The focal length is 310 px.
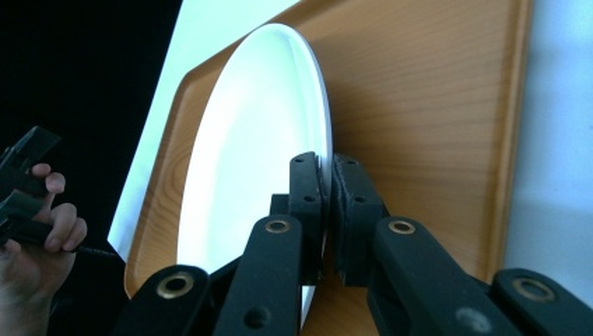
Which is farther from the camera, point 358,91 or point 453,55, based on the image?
point 358,91

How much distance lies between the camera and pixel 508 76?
103 mm

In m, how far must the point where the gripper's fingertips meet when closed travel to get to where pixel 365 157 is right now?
0.040

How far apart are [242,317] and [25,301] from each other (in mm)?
430

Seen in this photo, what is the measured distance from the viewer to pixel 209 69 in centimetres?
34.0

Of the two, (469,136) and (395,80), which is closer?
(469,136)

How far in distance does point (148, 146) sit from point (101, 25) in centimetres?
83.8

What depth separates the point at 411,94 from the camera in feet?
0.433

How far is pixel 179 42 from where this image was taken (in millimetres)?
506

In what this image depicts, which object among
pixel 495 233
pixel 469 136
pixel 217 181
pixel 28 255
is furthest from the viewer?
pixel 28 255

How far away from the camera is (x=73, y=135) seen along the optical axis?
1.004 meters

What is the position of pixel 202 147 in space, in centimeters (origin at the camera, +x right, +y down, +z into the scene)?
(-7.9, -1.7, 25.5)

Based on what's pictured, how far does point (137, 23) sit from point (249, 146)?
1.149 metres

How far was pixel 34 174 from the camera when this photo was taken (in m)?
0.328

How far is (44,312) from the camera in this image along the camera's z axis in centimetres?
36.2

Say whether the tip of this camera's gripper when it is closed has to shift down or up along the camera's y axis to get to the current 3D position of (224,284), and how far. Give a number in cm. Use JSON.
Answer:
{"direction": "down", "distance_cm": 1.9}

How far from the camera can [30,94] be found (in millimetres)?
945

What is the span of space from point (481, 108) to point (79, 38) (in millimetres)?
1263

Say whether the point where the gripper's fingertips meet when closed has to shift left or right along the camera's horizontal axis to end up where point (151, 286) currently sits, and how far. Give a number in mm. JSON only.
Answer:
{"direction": "left", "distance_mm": 35}

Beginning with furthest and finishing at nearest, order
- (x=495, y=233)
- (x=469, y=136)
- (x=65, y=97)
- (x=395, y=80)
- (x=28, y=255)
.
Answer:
(x=65, y=97) → (x=28, y=255) → (x=395, y=80) → (x=469, y=136) → (x=495, y=233)

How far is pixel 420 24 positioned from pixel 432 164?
0.222 feet

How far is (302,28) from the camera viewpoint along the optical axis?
0.213 metres

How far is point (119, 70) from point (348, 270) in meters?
1.244

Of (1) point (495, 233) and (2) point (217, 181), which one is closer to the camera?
(1) point (495, 233)

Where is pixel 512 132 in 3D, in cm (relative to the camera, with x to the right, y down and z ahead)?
(6.4, -1.1, 9.0)

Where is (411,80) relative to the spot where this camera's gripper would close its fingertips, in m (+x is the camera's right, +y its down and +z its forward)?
(0.042, -0.045, 0.022)

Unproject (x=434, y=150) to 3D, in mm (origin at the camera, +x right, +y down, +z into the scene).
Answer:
(54, -7, 118)
